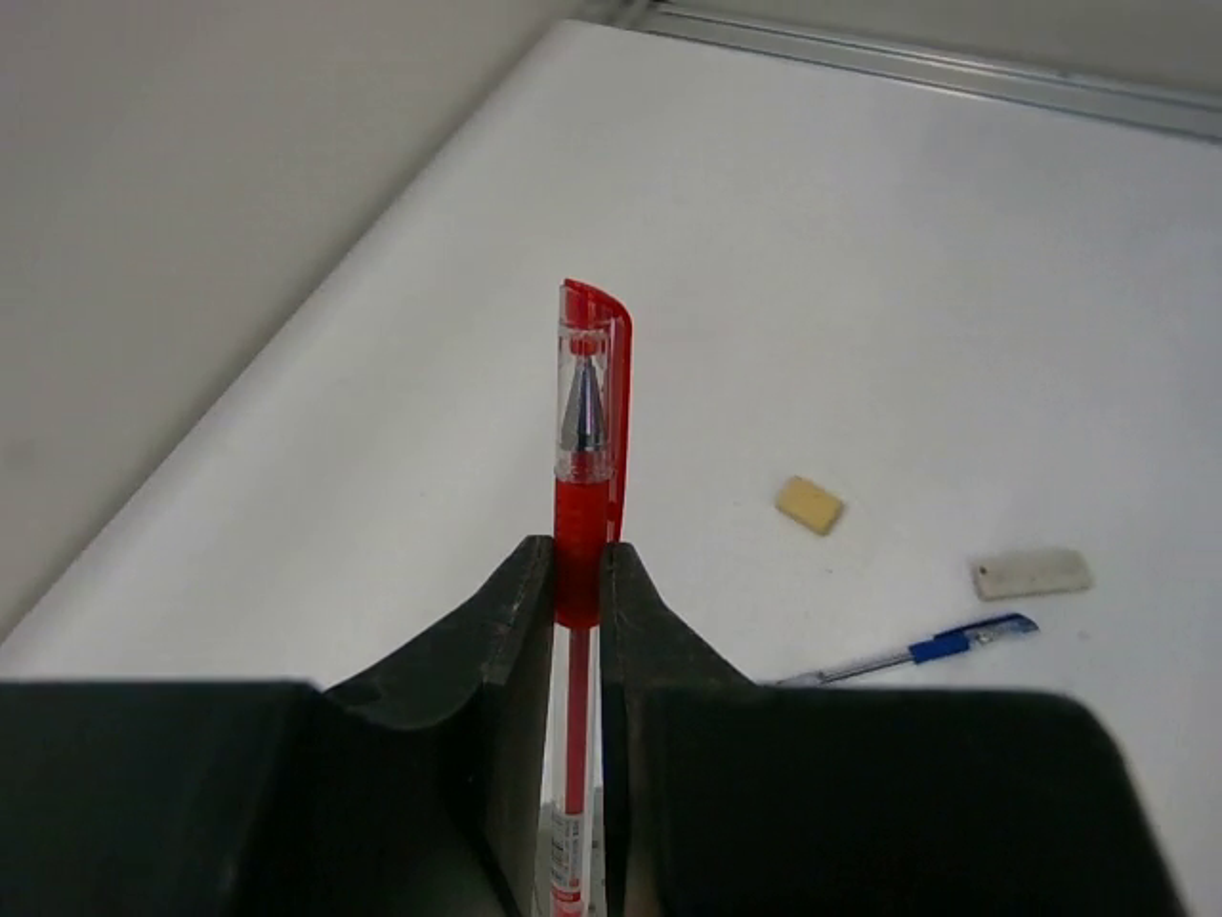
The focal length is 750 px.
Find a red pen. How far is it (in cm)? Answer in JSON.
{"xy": [596, 325], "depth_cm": 12.4}
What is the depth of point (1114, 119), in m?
0.554
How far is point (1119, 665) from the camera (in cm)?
37.4
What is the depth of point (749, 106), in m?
0.624
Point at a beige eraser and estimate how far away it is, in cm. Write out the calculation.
Position in the image: (808, 505)
Edges: (783, 489), (836, 520)
Size in the image = sqrt((836 - 783)**2 + (520 - 489)**2) = 61 px
Physical size ~ 3.5 cm
Distance = focal length * physical size / size in the image = 750 * 3.5 / 61 = 43.0 cm
